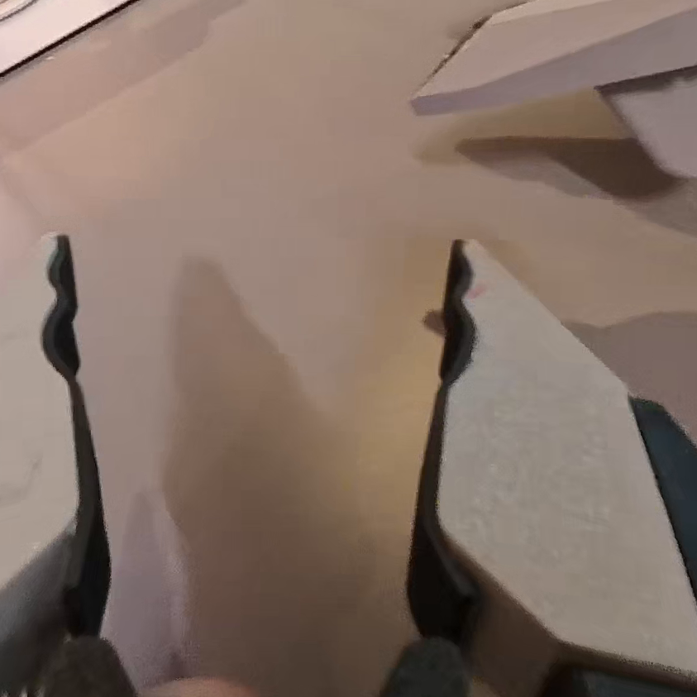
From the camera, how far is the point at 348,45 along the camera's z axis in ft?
0.921

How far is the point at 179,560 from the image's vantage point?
177 millimetres

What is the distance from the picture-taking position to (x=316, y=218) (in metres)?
0.233

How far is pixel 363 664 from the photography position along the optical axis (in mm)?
162

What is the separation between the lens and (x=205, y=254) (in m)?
0.231

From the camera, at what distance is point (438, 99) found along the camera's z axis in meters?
0.164

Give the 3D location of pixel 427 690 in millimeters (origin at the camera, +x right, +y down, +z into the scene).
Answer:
(6, 29, 61)

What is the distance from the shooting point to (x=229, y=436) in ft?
0.637

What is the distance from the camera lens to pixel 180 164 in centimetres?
25.7

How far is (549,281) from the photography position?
8.20 inches
